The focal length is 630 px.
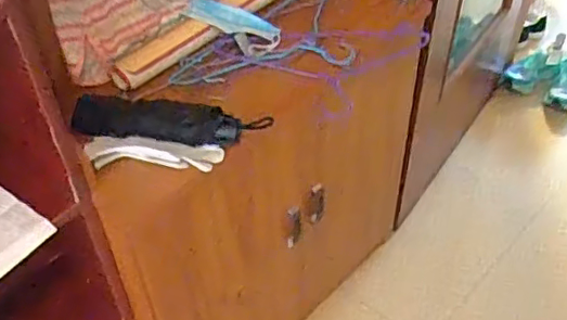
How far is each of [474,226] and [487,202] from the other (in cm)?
14.1

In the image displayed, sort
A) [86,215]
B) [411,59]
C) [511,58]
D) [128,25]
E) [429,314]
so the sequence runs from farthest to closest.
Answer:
[511,58], [429,314], [411,59], [128,25], [86,215]

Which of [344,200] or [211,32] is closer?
[211,32]

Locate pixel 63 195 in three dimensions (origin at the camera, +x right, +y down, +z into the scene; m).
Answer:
(-0.318, 0.052, 0.894)

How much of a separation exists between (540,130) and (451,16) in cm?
99.9

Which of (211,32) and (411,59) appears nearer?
(211,32)

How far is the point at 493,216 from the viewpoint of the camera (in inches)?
82.27

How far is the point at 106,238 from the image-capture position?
3.311 ft

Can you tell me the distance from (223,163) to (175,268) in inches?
8.08

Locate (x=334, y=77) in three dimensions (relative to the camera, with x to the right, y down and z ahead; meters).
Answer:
(0.087, -0.141, 1.097)

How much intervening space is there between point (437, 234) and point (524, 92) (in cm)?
71.2

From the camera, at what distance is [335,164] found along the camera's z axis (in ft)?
4.25

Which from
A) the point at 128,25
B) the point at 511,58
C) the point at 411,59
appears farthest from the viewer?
the point at 511,58

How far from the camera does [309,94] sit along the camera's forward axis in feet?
3.56

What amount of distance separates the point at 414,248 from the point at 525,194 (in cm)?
44.7

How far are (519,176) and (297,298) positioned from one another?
3.552 ft

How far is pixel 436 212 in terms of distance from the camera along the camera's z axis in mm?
2149

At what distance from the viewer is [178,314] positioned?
1.13 m

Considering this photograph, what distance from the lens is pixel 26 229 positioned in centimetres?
89.6

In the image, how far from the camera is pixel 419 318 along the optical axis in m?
1.74

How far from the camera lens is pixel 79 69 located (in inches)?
41.13

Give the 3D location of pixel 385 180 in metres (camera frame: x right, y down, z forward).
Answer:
(0.251, 0.051, 1.577)

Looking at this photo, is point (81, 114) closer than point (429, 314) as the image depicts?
Yes
